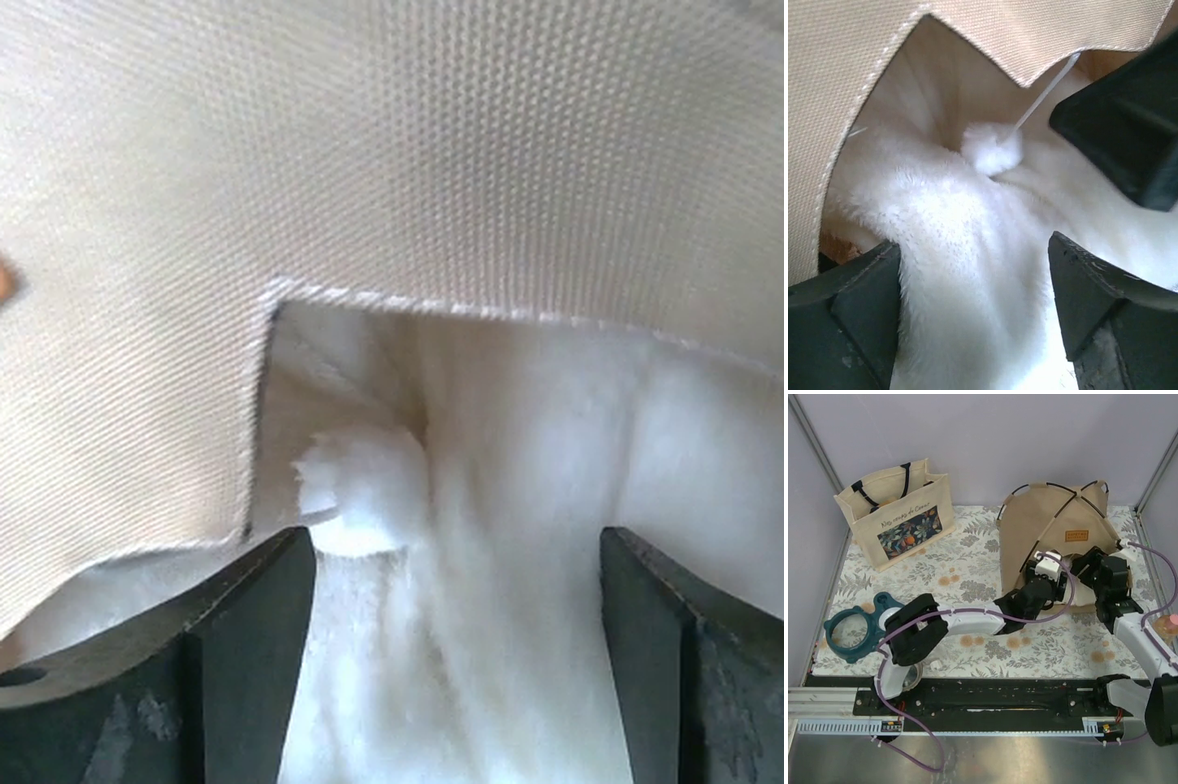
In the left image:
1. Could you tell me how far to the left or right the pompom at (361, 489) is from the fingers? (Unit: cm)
Left: 1.8 centimetres
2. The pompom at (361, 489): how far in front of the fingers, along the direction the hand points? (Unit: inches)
0.5 inches
